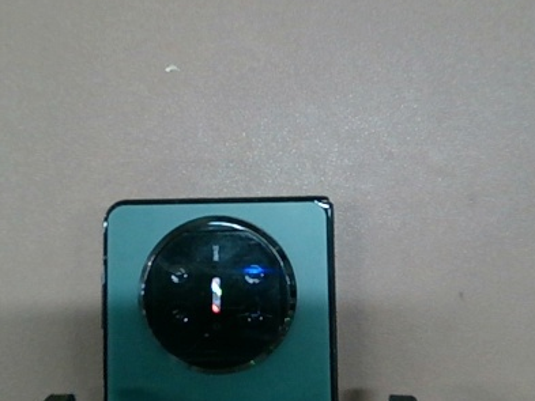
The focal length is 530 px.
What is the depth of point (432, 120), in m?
0.176
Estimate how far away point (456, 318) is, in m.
0.172
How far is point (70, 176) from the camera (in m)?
0.174
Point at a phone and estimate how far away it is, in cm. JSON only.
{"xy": [221, 339], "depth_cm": 15.8}
